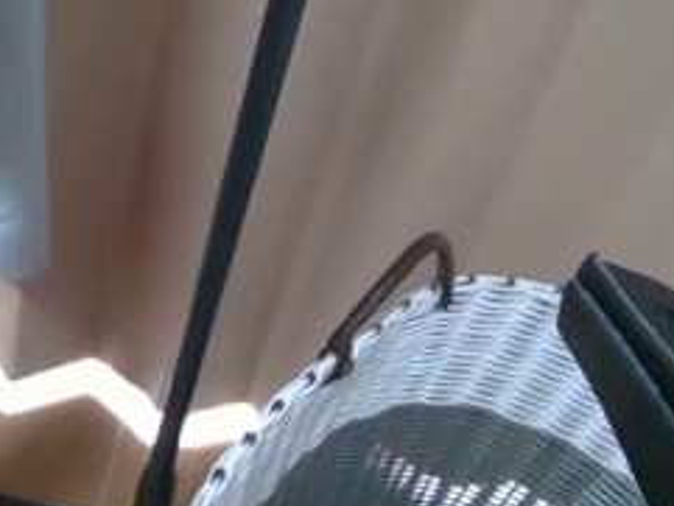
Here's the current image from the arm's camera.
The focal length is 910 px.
depth of point [68, 163]	36.6 inches
3D dist point [152, 297] to point [356, 46]	15.0 inches
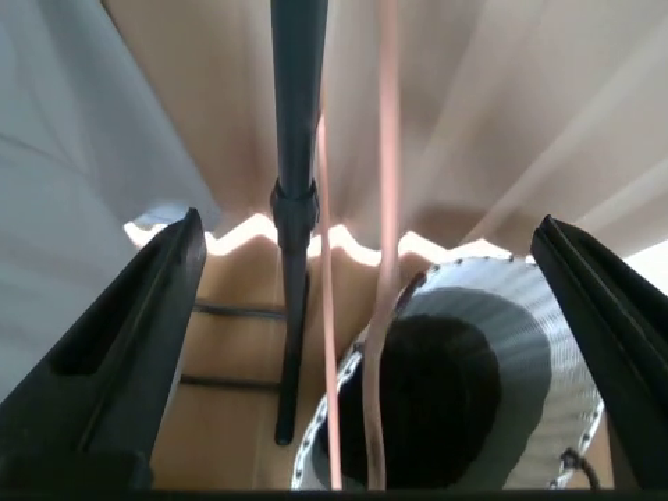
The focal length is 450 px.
depth of point [514, 455]	28.7 inches
3D dist point [267, 476] to point [514, 455]	19.9 inches
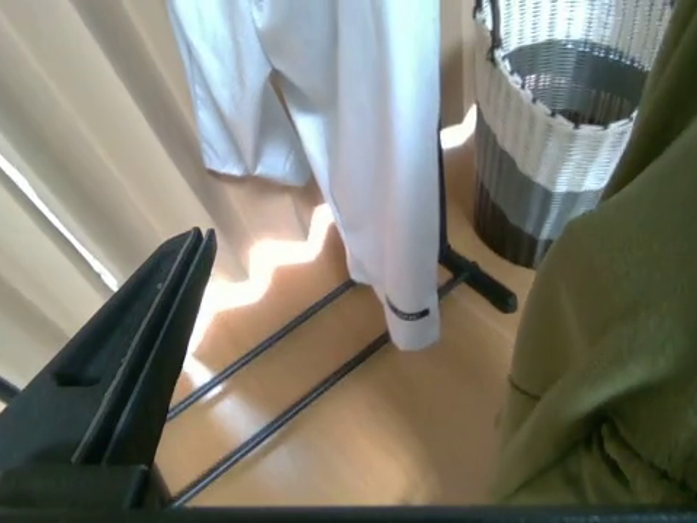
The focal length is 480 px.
depth of point [116, 240]	36.4 inches
3D dist point [266, 209] to point [559, 127]	25.7 inches
